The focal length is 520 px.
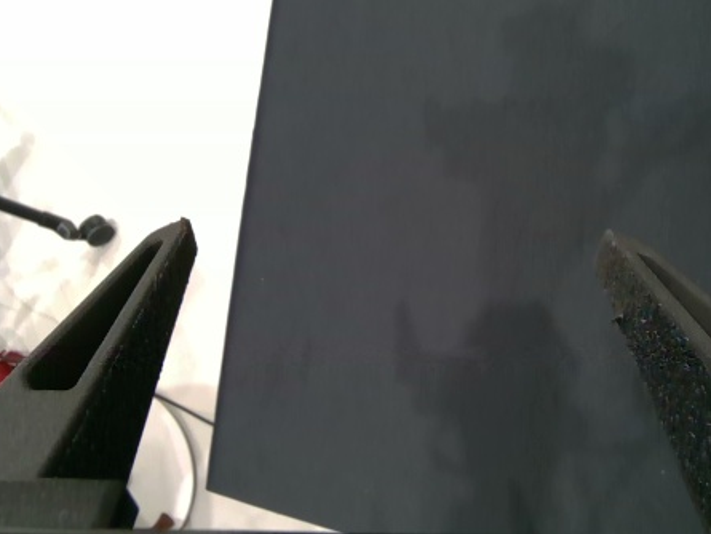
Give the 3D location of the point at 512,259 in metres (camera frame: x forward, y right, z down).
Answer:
(0.402, 0.121, -0.006)

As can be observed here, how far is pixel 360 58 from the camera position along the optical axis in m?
0.445

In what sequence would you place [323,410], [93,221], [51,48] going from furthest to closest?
[51,48] → [93,221] → [323,410]

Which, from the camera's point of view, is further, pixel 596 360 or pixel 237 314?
pixel 237 314

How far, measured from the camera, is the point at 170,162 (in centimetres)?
138.9

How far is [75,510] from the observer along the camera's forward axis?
0.070m

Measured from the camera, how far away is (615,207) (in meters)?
0.381

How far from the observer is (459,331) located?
0.412m

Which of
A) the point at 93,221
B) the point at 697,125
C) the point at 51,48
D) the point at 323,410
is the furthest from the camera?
the point at 51,48

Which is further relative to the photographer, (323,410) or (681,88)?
(323,410)

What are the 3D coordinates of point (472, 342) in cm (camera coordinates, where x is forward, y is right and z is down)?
(40.9, 9.1, 5.9)

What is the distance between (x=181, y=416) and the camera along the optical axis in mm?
1390

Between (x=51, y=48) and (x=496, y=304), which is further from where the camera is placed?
(x=51, y=48)

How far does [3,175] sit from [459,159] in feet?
5.486

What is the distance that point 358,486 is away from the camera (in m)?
0.430

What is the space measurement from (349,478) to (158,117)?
1255mm

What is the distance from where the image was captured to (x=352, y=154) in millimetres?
443

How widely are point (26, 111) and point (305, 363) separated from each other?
1.590m

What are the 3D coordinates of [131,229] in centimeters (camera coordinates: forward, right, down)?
(142.4, -61.8, -10.4)

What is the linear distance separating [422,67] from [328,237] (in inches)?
6.38

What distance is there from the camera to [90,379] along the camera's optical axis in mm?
79

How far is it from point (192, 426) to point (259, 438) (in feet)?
3.351

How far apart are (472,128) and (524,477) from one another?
27.3cm
